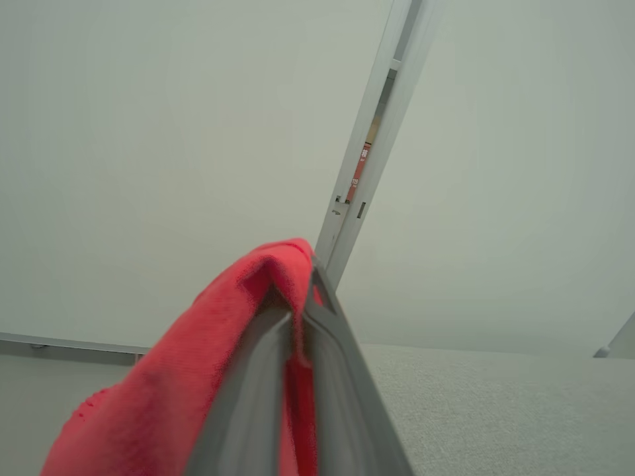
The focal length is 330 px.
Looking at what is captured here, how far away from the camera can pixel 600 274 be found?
916 mm

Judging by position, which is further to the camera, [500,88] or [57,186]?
[500,88]

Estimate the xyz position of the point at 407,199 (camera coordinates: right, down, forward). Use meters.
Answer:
(0.183, -0.078, 0.681)

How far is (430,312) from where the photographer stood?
2.708 feet

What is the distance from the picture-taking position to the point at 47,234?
0.526 metres

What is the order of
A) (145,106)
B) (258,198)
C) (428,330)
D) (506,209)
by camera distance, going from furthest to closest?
(428,330) > (506,209) > (258,198) > (145,106)

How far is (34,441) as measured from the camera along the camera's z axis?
0.498 m

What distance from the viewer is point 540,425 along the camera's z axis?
1.339ft

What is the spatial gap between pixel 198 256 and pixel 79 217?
0.219m

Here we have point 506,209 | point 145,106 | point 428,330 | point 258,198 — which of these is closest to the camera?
point 145,106

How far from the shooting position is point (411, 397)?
0.394m

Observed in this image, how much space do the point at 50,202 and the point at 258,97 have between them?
40.2 centimetres

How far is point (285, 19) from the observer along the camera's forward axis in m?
0.494

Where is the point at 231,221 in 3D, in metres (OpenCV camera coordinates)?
(-0.165, -0.032, 0.606)

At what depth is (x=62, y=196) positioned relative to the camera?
1.668ft

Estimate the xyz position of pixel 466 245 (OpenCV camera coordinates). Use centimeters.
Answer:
(33.6, 1.8, 76.5)

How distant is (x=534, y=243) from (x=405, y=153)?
0.426m

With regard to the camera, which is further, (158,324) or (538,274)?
(538,274)

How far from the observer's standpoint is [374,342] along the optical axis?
82.5 cm

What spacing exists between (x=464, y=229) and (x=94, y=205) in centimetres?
74.7

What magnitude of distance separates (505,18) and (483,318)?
67.3cm

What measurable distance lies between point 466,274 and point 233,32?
2.314 ft
